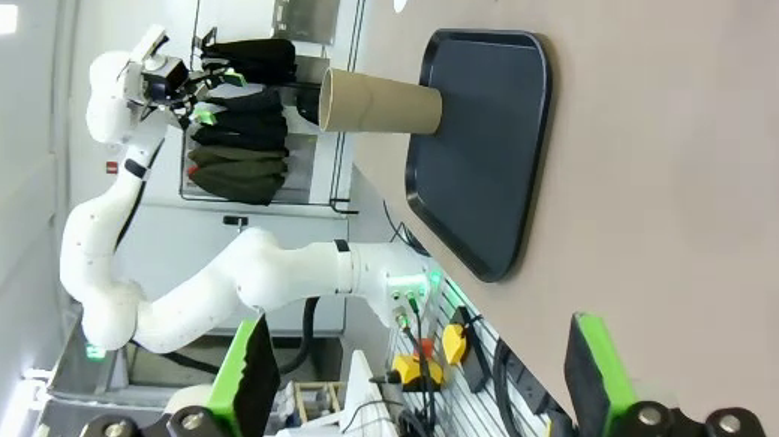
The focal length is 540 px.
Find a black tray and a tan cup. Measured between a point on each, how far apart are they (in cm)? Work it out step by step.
Black tray: pixel (469, 175), depth ≈ 64.9 cm
Tan cup: pixel (360, 102), depth ≈ 68.3 cm
Offset across the image ≈ 16.4 cm
Depth offset = 68.3 - 64.9 = 3.4 cm
Total distance = √(offset across the image² + depth offset²) = √(16.4² + 3.4²) = 16.7 cm
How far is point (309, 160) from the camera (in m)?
4.50
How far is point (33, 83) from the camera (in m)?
3.03
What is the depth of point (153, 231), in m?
4.19
